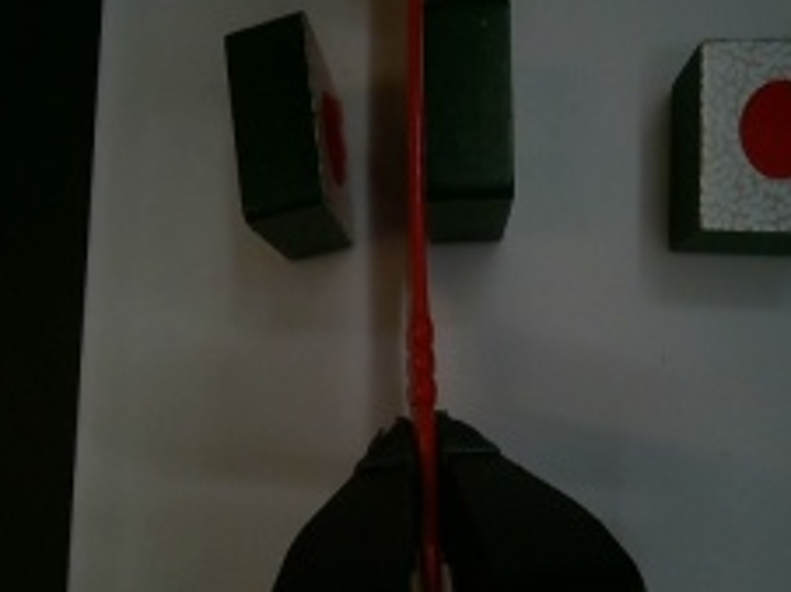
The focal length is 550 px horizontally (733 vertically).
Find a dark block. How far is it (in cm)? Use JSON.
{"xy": [467, 40], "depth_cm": 11.3}
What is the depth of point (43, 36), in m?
0.151
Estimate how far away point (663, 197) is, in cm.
13.3
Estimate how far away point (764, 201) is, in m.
0.111
